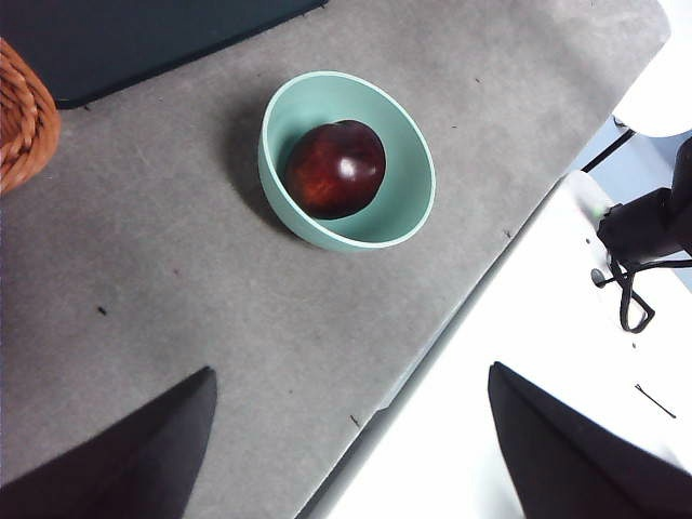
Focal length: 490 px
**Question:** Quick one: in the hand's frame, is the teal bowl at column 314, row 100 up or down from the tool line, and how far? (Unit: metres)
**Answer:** It's 0.056 m up.

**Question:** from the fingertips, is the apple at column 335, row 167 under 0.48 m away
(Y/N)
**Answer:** Y

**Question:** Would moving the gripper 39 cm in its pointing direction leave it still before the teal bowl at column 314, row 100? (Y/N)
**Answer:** N

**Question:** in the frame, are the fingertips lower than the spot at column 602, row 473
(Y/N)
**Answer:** N.

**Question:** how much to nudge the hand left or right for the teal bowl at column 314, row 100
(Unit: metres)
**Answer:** Estimate: 0.028 m left.

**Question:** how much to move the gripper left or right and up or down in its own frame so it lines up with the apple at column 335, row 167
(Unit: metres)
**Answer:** Move 0.012 m left and 0.020 m up.

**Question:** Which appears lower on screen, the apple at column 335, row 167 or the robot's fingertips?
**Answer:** The robot's fingertips are lower in the camera image.

